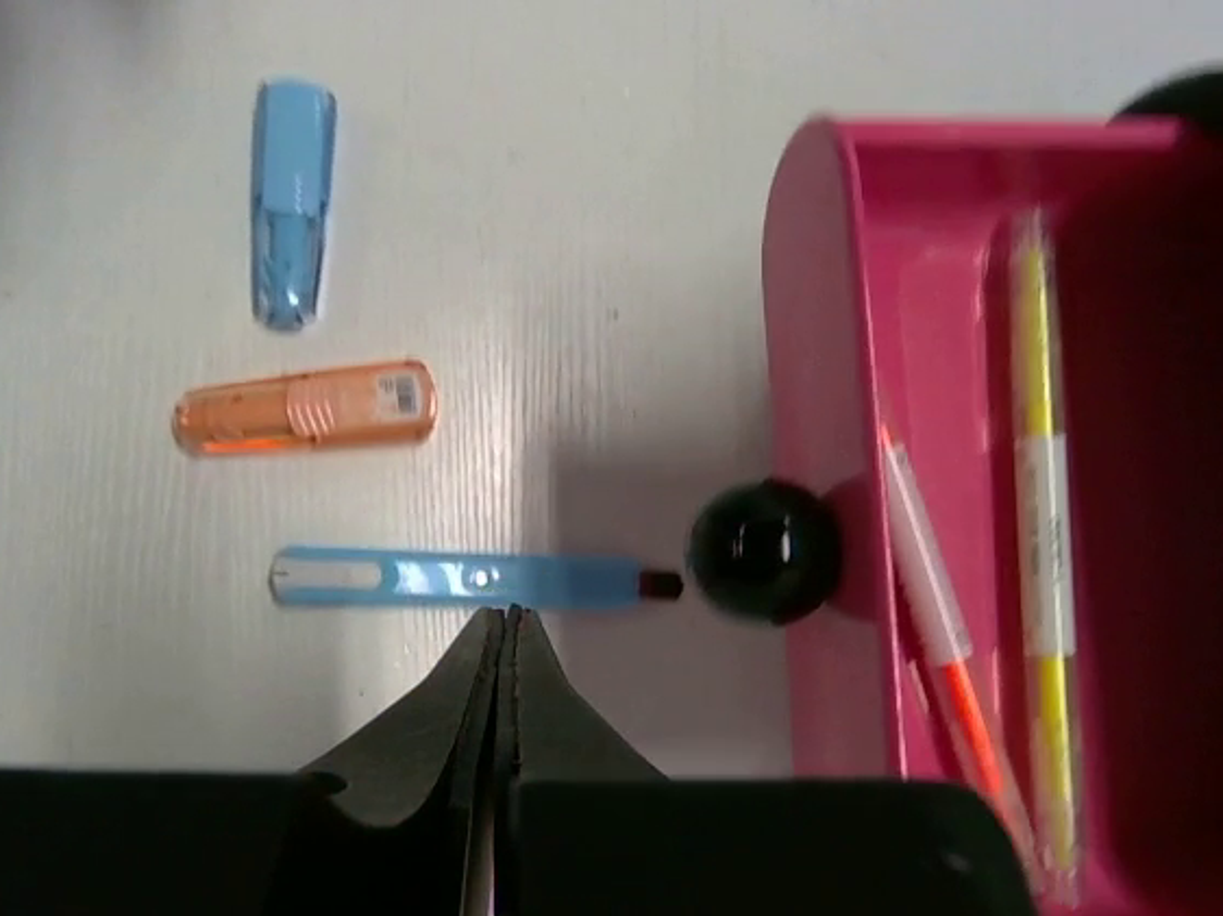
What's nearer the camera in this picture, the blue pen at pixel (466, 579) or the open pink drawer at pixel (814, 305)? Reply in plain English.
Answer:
Weighing the blue pen at pixel (466, 579) against the open pink drawer at pixel (814, 305) for camera distance, the nearer is the open pink drawer.
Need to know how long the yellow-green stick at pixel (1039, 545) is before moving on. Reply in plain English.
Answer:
The estimate for the length of the yellow-green stick at pixel (1039, 545) is 0.153 m.
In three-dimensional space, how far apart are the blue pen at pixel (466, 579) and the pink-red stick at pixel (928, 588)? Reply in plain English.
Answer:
The blue pen at pixel (466, 579) and the pink-red stick at pixel (928, 588) sit about 0.153 m from each other.
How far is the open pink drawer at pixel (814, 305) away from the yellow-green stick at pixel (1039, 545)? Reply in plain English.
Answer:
A string stretched from the open pink drawer at pixel (814, 305) to the yellow-green stick at pixel (1039, 545) would measure 0.076 m.
